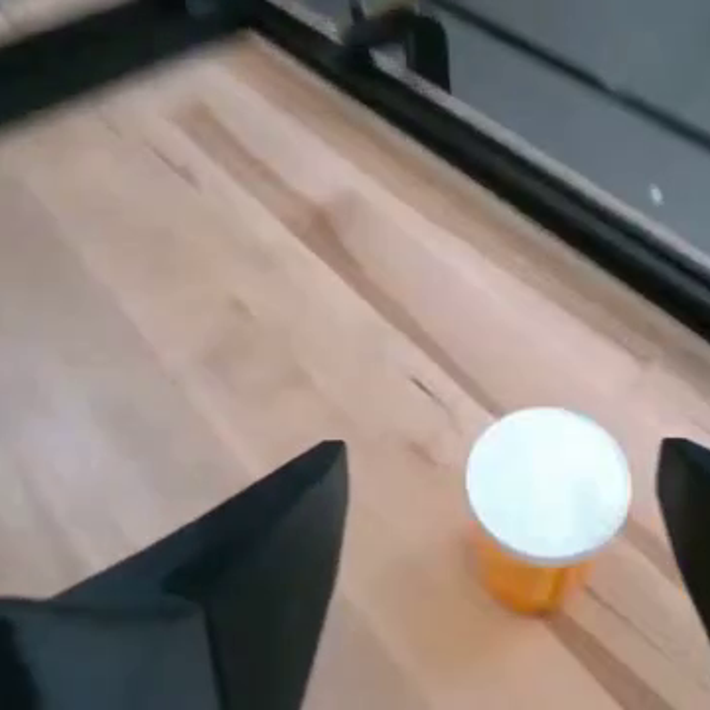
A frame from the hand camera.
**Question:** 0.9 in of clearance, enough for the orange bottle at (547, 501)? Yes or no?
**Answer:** no

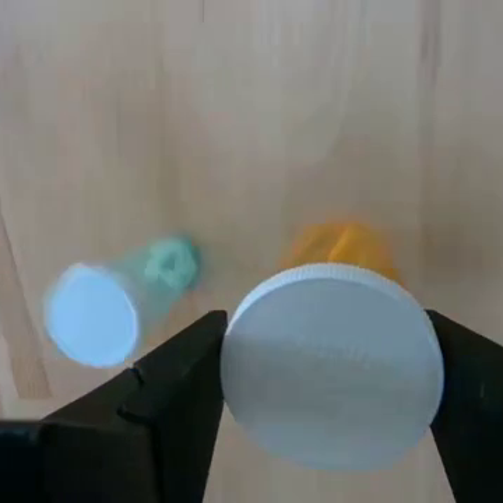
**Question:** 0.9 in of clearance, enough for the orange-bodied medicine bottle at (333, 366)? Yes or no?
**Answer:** no

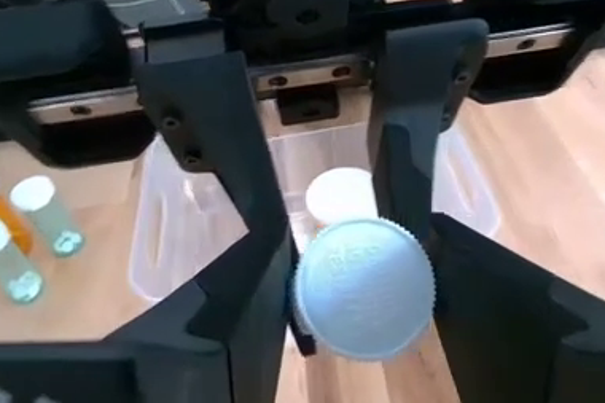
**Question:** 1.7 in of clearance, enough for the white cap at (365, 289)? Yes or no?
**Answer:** yes

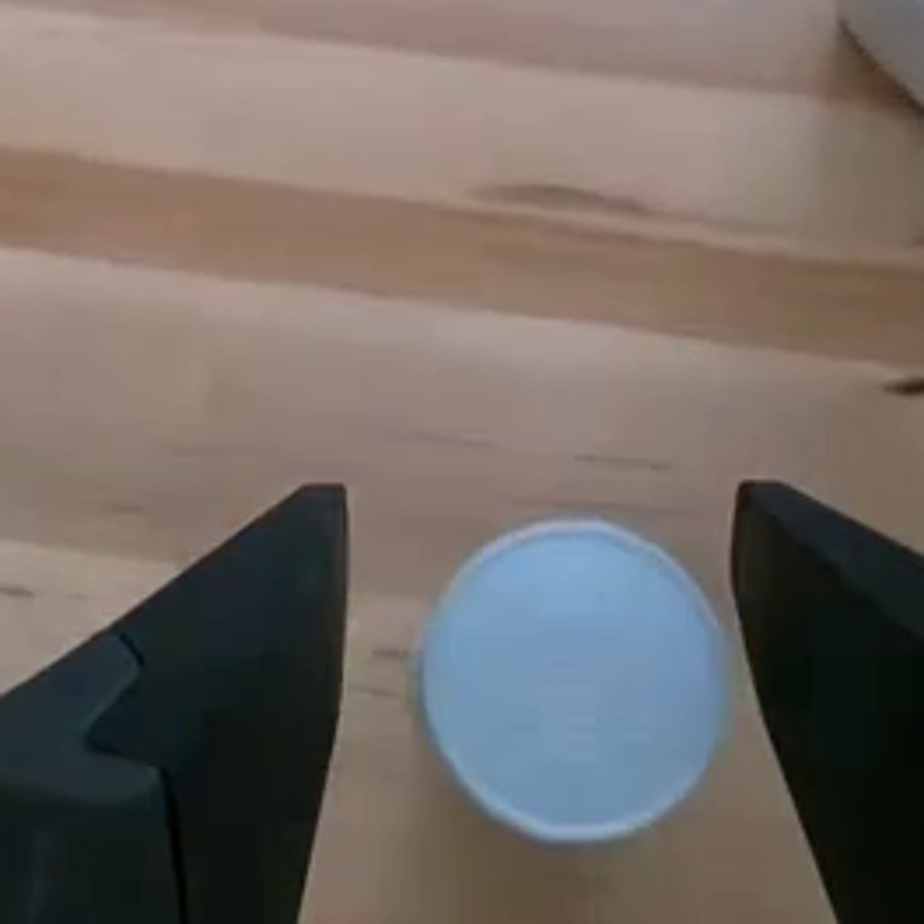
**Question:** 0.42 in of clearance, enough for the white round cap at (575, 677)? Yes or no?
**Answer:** no

